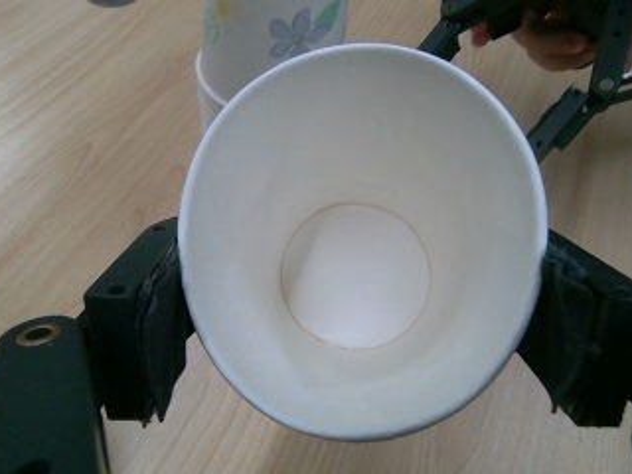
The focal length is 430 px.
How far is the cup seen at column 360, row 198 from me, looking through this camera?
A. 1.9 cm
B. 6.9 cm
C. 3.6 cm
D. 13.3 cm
D
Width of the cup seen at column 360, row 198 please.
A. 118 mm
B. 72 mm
B
